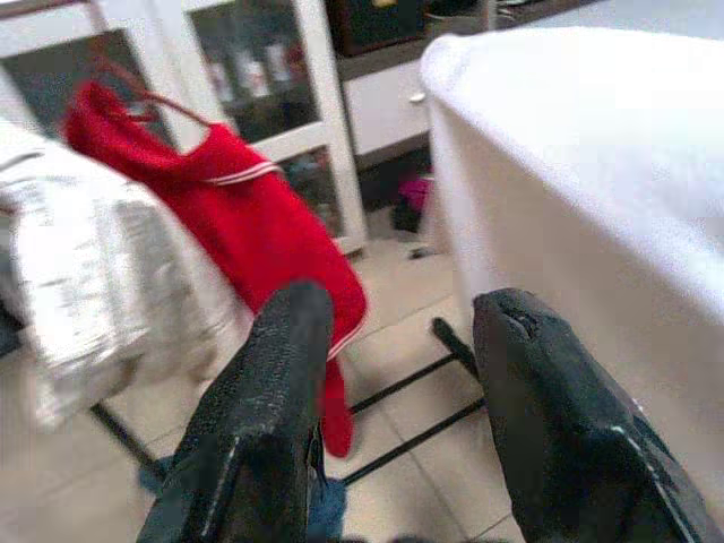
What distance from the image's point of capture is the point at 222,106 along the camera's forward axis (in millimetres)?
1066

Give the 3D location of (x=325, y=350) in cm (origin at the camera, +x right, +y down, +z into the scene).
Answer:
(-0.8, 1.4, 8.4)

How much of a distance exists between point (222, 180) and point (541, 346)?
1.411 feet

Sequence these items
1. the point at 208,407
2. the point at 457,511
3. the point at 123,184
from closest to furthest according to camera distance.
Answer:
the point at 208,407, the point at 123,184, the point at 457,511

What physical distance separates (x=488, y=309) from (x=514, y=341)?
0.013m

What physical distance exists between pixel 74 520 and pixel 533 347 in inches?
44.92

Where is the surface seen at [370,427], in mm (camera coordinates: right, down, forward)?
(7, 333, 992)

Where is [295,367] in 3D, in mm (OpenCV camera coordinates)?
(-10, 14, 68)

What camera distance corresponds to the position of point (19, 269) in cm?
41.8

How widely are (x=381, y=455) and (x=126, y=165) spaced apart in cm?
72.4

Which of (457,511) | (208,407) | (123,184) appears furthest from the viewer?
(457,511)

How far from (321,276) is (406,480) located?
581 mm

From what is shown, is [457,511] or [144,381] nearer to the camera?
[144,381]

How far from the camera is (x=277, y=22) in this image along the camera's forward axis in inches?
40.27

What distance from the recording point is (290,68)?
1092 mm

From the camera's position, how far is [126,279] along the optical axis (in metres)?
0.453

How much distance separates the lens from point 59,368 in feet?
1.425

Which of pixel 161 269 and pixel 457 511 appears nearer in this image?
pixel 161 269

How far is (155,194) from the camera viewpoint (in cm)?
48.0

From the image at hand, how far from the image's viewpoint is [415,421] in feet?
3.231

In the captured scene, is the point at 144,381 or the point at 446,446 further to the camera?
the point at 446,446

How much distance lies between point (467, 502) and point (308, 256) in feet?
2.050

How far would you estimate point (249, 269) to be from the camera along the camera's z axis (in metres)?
0.499
